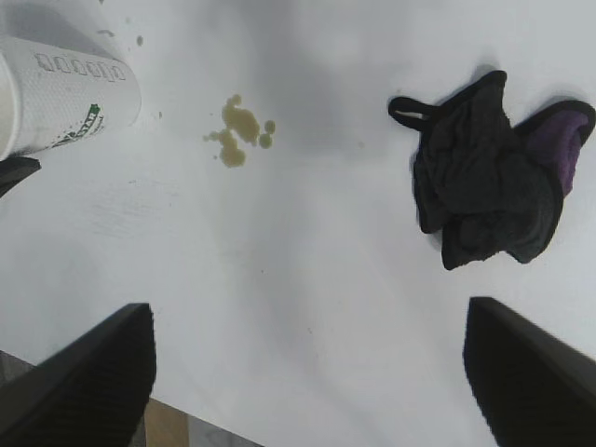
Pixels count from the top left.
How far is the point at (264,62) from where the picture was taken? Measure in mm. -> About 329 mm.
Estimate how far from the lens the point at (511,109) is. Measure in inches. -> Looks like 10.6 in.
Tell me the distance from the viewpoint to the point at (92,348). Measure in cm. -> Roughly 9.4 cm from the viewpoint.
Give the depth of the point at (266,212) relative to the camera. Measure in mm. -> Looks like 354 mm.
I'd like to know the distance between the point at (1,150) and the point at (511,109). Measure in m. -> Close to 0.299 m.
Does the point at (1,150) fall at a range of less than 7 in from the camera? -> Nope.
